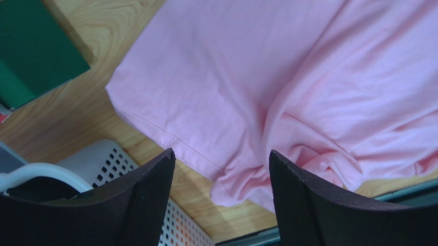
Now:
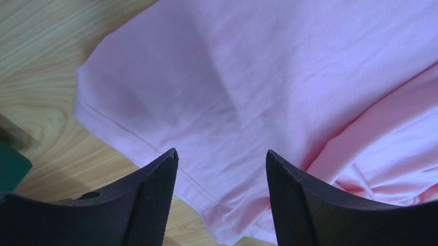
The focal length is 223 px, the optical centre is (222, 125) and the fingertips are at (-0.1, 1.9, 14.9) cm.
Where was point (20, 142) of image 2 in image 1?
[86, 58]
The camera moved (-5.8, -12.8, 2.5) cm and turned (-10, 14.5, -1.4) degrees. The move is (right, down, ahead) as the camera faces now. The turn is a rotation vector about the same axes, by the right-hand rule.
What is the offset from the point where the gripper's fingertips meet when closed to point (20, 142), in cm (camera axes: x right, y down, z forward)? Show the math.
Match in image 1: (86, 58)
Lens distortion: small
With the camera's turn undone = (86, 58) rotated by (10, -14.5, 1.4) degrees = (-23, -15)
Disparity in y = -15 - 142 = -157 px
Pixels from centre = -15 - 125 = -140 px
Depth = (focal length × move down - pixels from centre × move ahead) / disparity = (223 × (-12.8) - (-140) × 2.5) / (-157) = (-2854.4 - (-350)) / (-157) = -2504.4 / (-157) = 16.0 cm
Right of the camera ≈ -14.7 cm
Down from the camera ≈ 1.2 cm
From the fingertips = (right, down, depth) - fingertips = (-14.7, 1.2, 16.0) - (-0.1, 1.9, 14.9) = (-14.6, -0.7, 1.1) cm
Between the fingers? no
